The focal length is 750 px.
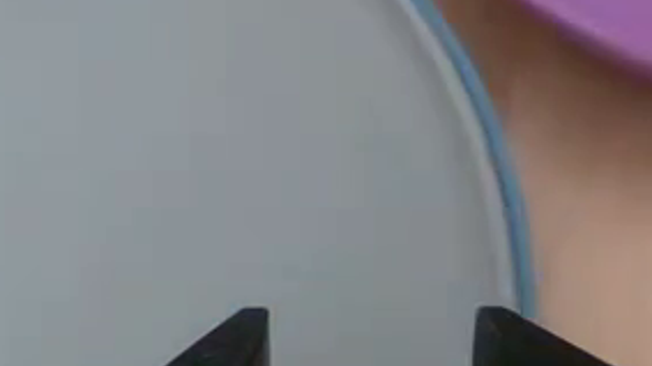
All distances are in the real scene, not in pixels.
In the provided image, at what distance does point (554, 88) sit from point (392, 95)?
0.04 meters

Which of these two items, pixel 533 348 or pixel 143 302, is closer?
pixel 533 348

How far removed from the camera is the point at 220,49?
0.549ft

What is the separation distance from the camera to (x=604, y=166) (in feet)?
0.50

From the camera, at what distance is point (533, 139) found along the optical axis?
15.8 cm

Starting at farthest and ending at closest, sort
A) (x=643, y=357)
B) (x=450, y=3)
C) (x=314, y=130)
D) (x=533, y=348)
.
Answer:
(x=450, y=3) > (x=314, y=130) > (x=643, y=357) > (x=533, y=348)

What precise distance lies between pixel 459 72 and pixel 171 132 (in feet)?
0.20

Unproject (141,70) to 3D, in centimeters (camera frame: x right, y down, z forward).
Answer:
(-4.1, -2.5, 16.8)

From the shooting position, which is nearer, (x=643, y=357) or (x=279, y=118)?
(x=643, y=357)

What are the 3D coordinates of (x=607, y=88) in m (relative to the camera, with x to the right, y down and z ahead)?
(0.059, -0.020, 0.160)

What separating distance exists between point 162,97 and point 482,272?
0.261 feet

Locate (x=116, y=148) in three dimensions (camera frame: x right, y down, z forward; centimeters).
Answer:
(-4.5, -0.7, 16.1)

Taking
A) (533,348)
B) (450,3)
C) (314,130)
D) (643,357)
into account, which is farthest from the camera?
(450,3)

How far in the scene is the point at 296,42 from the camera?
164 millimetres

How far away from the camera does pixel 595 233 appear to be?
147 millimetres

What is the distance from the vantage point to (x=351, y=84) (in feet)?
0.52

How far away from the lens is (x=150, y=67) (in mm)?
168

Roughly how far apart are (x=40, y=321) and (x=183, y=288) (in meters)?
0.03

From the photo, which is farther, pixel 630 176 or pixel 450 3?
pixel 450 3

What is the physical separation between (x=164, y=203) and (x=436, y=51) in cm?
6.3

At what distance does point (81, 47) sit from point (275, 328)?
8.1 cm

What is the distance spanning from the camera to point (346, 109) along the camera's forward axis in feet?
0.51

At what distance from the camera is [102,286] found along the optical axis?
0.15 metres
